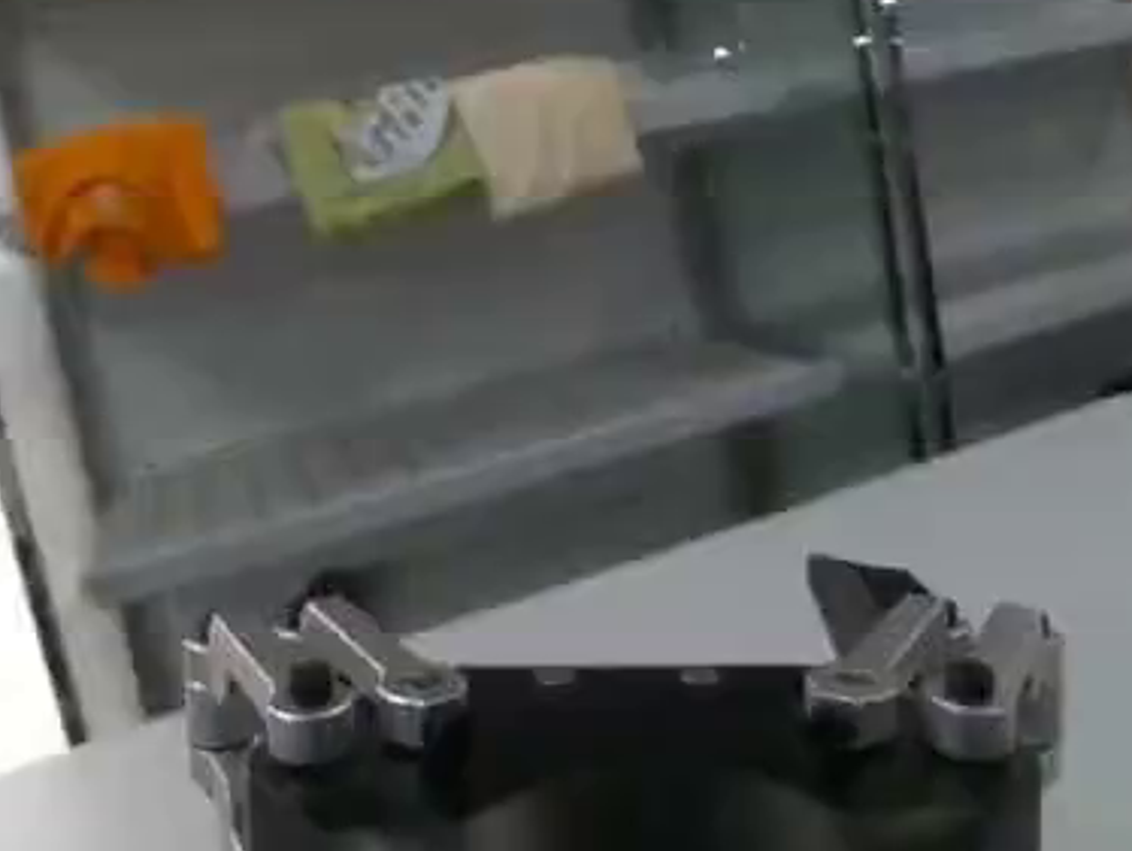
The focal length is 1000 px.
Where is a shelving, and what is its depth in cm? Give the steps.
Location: (279, 501)
Opposite edges: (96, 556), (821, 360)
Size in pixels = √((821 - 96)² + (556 - 360)²) = 751 px
True size ≈ 88.1 cm
Depth = focal length · true size / size in pixels = 1000 · 88.1 / 751 = 117.3 cm
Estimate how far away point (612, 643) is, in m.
0.505
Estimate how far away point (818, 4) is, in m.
1.156
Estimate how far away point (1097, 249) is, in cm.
164.6
